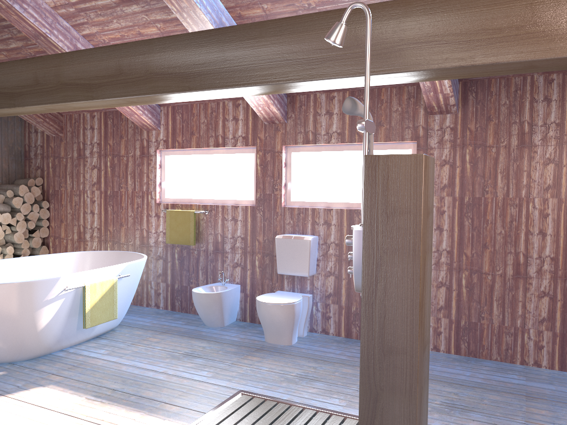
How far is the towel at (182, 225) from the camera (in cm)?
513.7
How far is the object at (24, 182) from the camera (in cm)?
612.2
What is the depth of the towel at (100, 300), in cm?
404.3
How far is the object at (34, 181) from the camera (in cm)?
621.8
